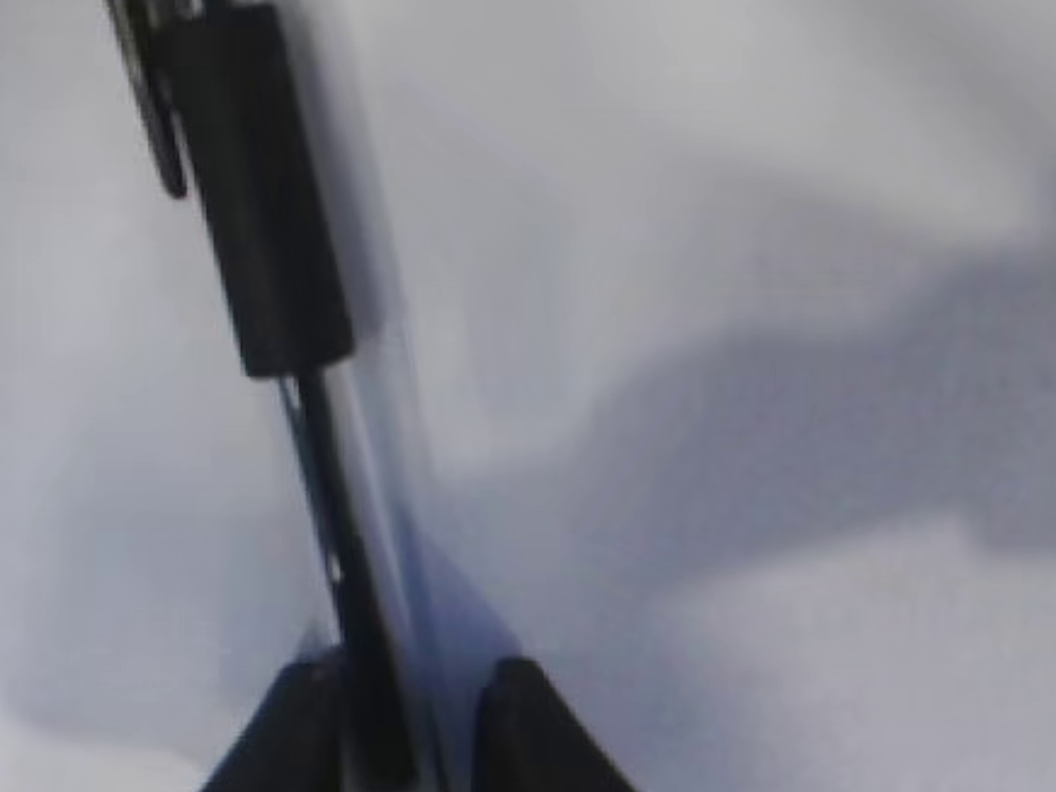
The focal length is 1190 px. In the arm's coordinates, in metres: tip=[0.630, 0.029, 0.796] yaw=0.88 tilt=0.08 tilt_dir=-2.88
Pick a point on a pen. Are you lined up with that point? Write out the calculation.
Pen: at (263, 227)
Where the gripper would land: (398, 696)
Error right in the image ≈ -0.012 m
Error up in the image ≈ 0.049 m
Image right, in the arm's axes = (cos(yaw), sin(yaw)) = (cos(0.88), sin(0.88)) = (0.637, 0.771)
Image up, in the arm's axes = (-sin(yaw), cos(yaw)) = (-0.771, 0.637)
Move = error right · image right + error up · image up = -0.012 · (0.637, 0.771) + 0.049 · (-0.771, 0.637) = (-0.045, 0.022) m
Target = tip + move = (0.630, 0.029) + (-0.045, 0.022) = (0.585, 0.051) m
Distance to move = √((-0.045)² + 0.022²) = 0.050 m
Lined up (within 0.02 m)? 0.050 ≥ 0.02, so no
